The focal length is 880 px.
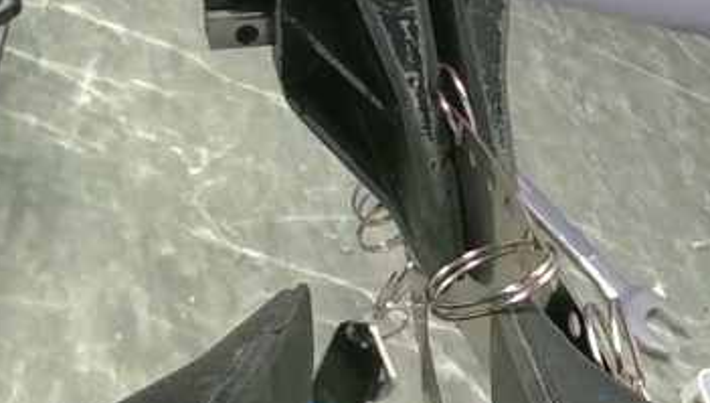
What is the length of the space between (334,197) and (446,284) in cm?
37.8

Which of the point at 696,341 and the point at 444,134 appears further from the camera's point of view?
the point at 696,341

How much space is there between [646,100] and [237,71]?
35.6 cm

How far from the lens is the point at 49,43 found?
1.907 ft

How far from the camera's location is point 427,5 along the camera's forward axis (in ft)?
0.617

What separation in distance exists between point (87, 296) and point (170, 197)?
8.3cm

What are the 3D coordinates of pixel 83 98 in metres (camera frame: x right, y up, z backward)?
(-0.166, 0.064, -0.559)

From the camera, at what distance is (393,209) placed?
0.660 ft

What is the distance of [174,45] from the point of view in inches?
24.20

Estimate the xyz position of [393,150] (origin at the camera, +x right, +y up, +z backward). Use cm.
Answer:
(0.9, 1.1, -19.8)

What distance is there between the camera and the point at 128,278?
1.577ft

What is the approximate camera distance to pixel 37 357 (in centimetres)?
43.8

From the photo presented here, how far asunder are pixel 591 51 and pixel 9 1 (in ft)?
1.544

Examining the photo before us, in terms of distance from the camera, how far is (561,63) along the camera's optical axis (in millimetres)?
738

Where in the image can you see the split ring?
(494, 272)

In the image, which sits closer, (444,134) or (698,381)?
(444,134)

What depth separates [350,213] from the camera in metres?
0.557

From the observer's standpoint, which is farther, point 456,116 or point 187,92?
point 187,92

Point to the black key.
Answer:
[352,365]
